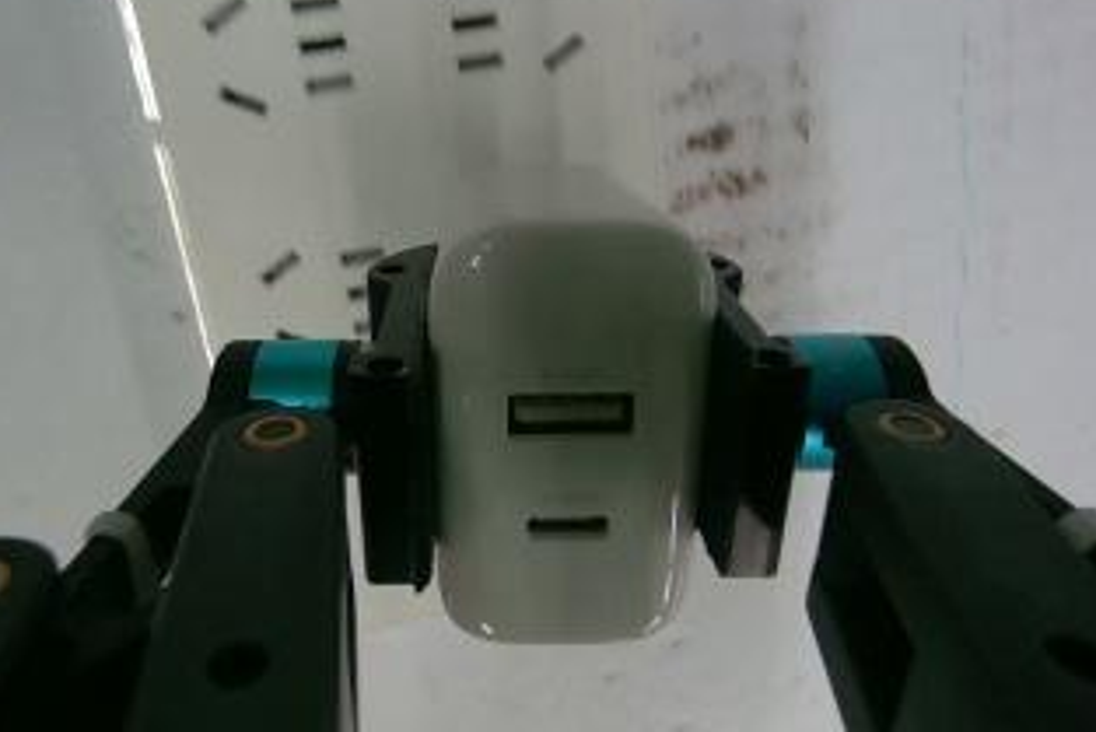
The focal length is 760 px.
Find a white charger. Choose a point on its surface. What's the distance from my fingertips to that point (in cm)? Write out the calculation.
Where the fingertips would meet: pixel (531, 355), depth: about 11.2 cm
White charger: pixel (572, 285), depth: about 8.0 cm
Ahead = object depth - fingertip depth = 8.0 - 11.2 = -3.2 cm
Right of the fingertips: about 0.2 cm
Down from the fingertips: about -0.9 cm
Distance = sqrt(ahead^2 + right^2 + down^2) = sqrt((-3.2)^2 + 0.2^2 + (-0.9)^2) = 3.3 cm
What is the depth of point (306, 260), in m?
0.132
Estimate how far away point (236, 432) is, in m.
0.074
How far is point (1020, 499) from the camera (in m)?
0.063
